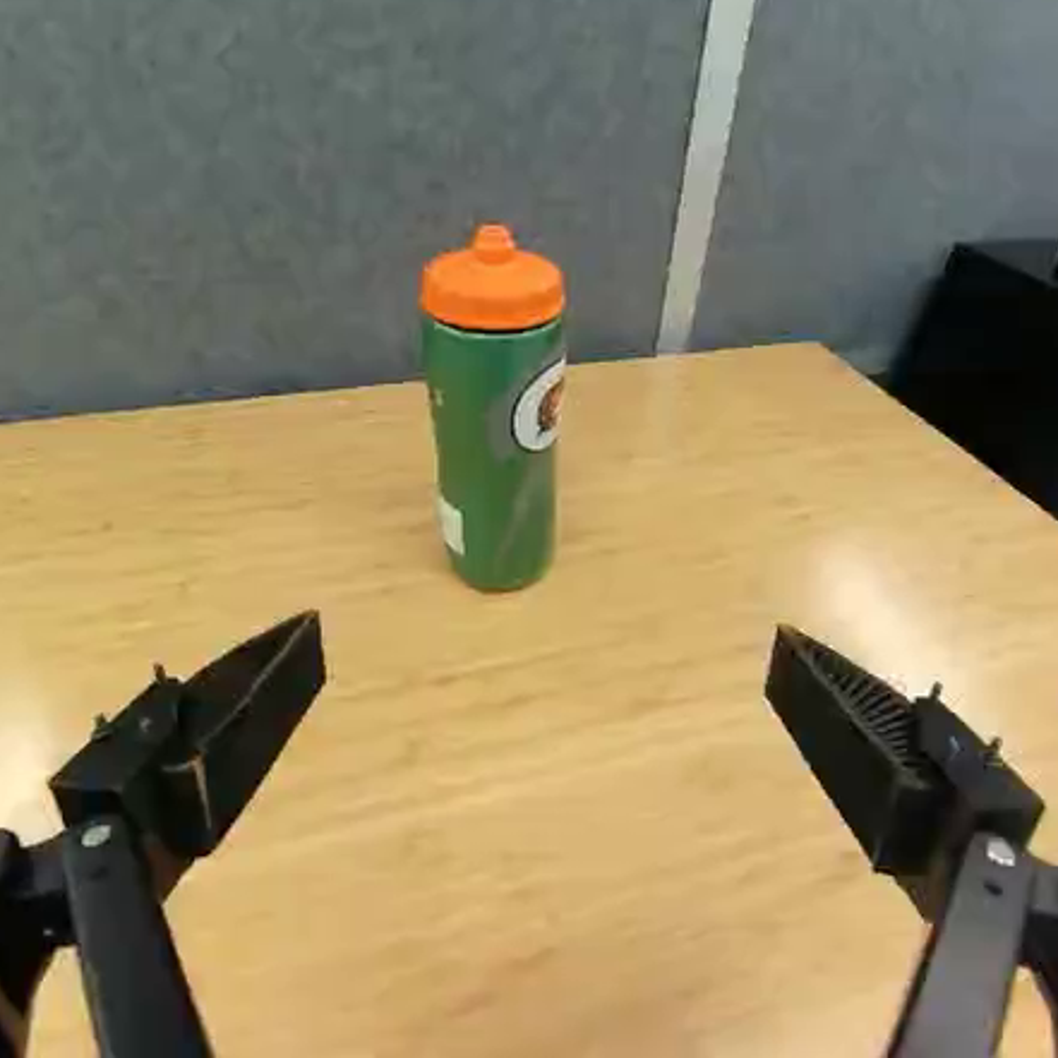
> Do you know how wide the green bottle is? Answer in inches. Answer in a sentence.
It's about 2.6 inches across.
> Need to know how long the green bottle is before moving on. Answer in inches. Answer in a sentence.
I make the green bottle about 8.3 inches.
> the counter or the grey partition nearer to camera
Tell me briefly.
Should be the counter.
